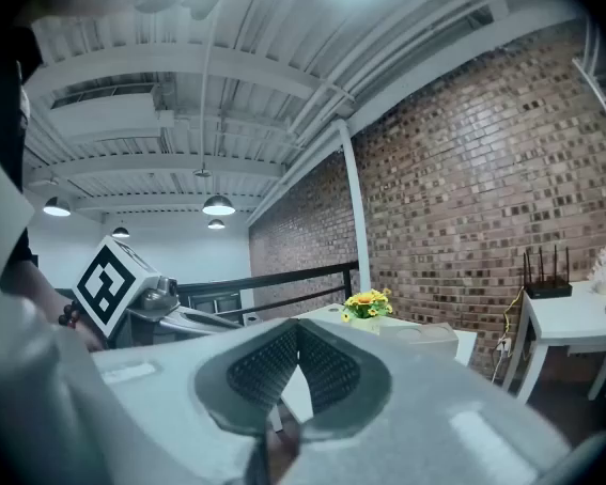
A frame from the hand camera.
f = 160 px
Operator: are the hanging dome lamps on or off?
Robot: they're on
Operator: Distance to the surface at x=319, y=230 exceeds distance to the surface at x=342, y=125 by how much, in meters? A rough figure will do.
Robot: 0.7 m
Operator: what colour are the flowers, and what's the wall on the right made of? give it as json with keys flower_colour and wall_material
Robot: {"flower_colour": "yellow", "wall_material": "brick"}
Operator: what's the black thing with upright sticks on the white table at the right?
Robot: looks like a wifi router
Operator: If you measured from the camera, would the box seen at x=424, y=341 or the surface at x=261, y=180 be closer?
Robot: The box seen at x=424, y=341
